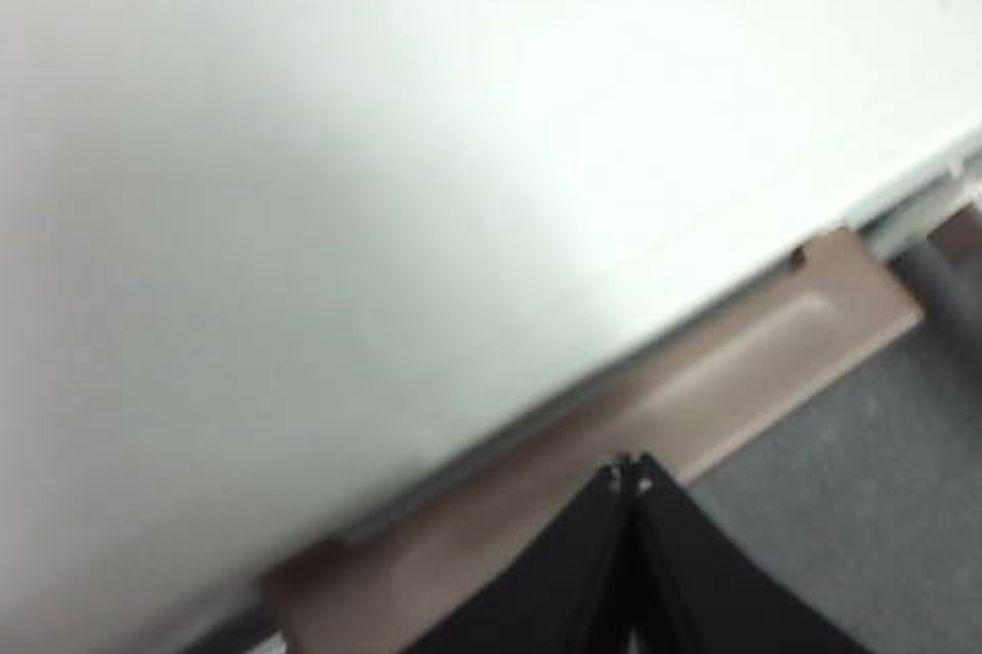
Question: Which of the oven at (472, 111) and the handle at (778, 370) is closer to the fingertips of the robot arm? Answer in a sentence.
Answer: Considering the oven at (472, 111) and the handle at (778, 370), the one nearest the gripper tips turns out to be the handle.

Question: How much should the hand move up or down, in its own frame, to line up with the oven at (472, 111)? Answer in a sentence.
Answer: The up/down move of the end effector in its own frame that lines it up with the oven at (472, 111) is 1.6 inches up.

